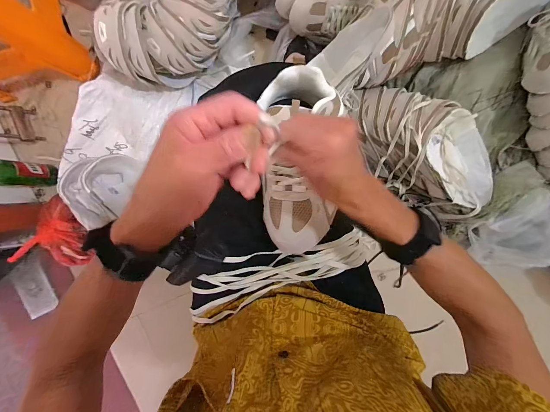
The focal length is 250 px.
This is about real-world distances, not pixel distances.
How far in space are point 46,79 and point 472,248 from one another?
131.6 centimetres

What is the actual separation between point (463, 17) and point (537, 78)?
0.637 ft

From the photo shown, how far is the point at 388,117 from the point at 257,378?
1.807 feet

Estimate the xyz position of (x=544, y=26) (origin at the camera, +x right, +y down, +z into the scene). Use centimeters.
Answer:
(54.6, -36.4, 50.0)

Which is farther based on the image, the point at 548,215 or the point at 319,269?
the point at 548,215

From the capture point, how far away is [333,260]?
36.7cm

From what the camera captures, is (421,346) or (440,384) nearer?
(440,384)

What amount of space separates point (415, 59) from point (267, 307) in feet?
1.951

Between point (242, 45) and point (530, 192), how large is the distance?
0.770m

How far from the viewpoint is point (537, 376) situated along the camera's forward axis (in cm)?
21.8

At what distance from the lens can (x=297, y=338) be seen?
1.076 feet

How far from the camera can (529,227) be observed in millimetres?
536

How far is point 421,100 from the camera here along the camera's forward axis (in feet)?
1.790

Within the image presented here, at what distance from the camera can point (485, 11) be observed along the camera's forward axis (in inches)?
18.67

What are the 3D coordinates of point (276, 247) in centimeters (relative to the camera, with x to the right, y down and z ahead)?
(0.2, 6.4, 38.6)

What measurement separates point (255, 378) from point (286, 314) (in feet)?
0.307

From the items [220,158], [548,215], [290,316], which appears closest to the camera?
[220,158]

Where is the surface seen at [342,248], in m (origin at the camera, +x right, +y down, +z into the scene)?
(0.102, 0.063, 0.369)

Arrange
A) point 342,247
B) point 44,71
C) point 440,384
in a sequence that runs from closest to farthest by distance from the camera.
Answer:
1. point 440,384
2. point 342,247
3. point 44,71

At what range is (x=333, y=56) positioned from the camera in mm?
548

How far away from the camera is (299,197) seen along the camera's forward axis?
1.129 ft

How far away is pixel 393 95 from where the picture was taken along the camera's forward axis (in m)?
0.560

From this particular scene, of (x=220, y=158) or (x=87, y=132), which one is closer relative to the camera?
(x=220, y=158)
